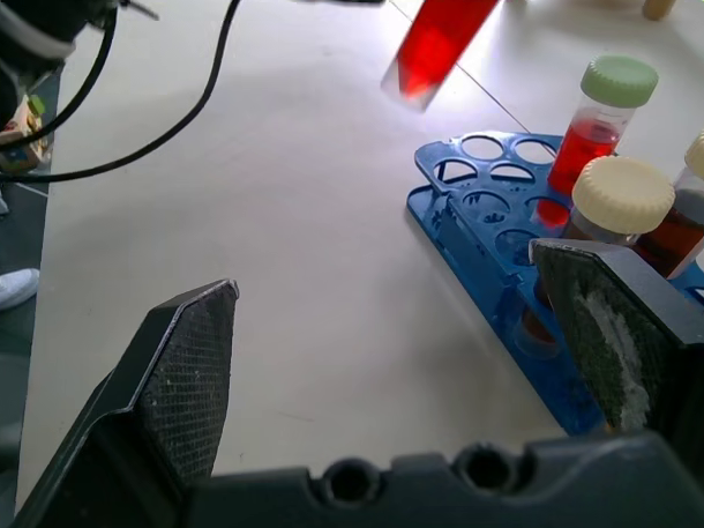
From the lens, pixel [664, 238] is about 21 cm away.
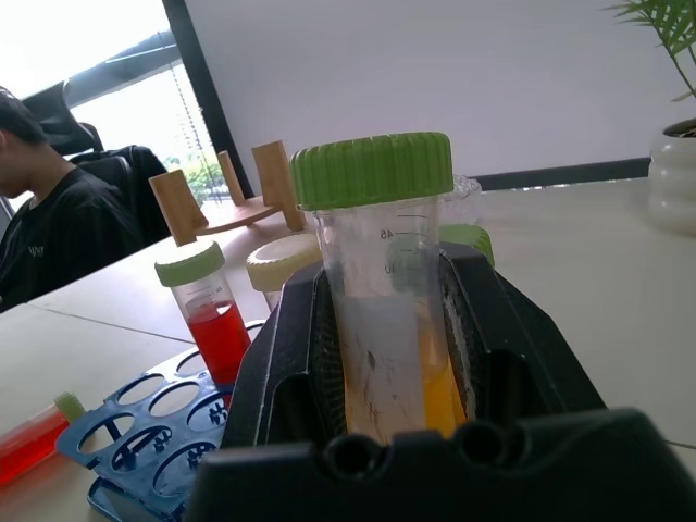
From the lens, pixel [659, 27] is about 29 cm away.
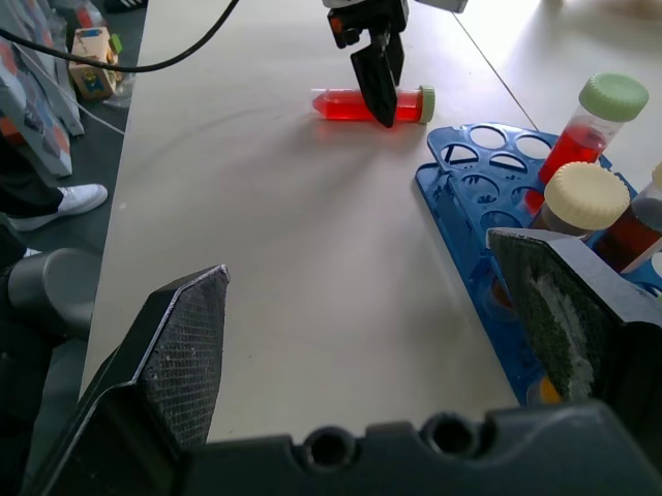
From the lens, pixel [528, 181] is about 29 cm away.
